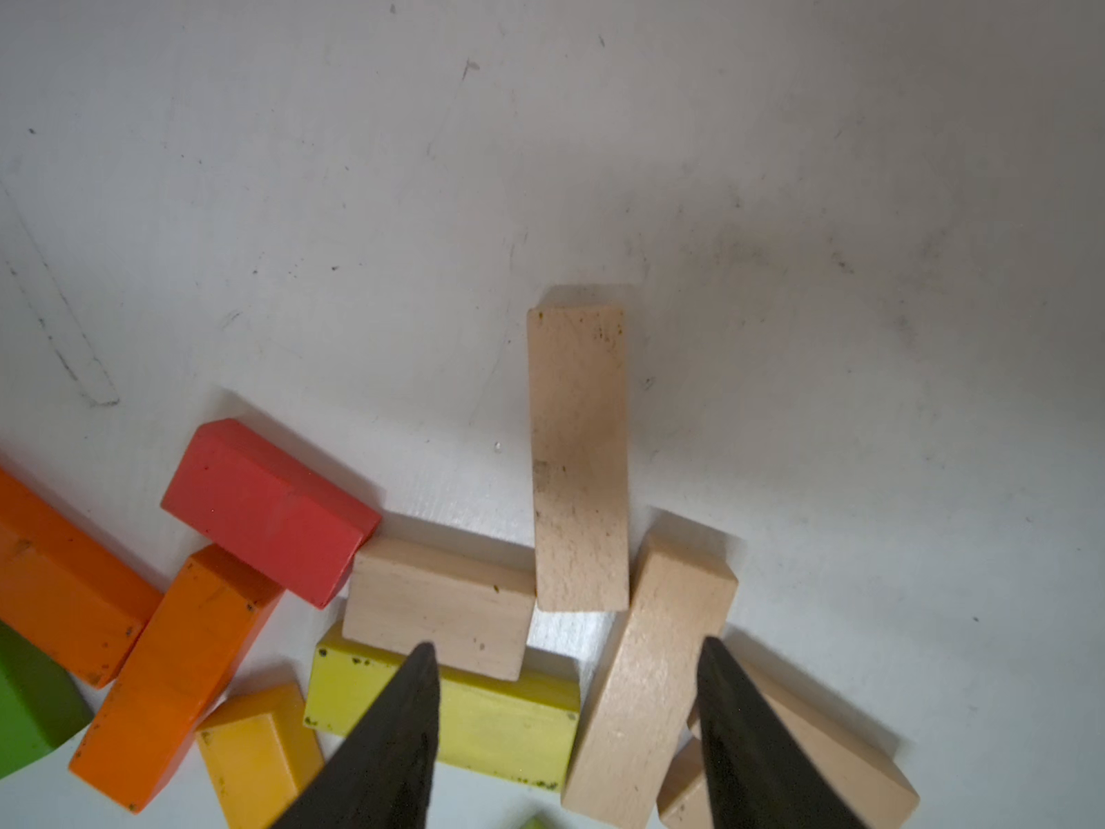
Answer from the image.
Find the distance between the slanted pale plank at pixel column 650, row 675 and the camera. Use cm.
It's 15.9 centimetres away.
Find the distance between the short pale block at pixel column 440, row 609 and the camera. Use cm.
It's 15.4 centimetres away.
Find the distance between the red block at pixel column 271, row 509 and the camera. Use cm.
It's 14.7 centimetres away.
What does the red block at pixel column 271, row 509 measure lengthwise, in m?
It measures roughly 0.060 metres.
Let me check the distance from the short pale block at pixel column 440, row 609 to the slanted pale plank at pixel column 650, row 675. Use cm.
The distance is about 7.4 centimetres.
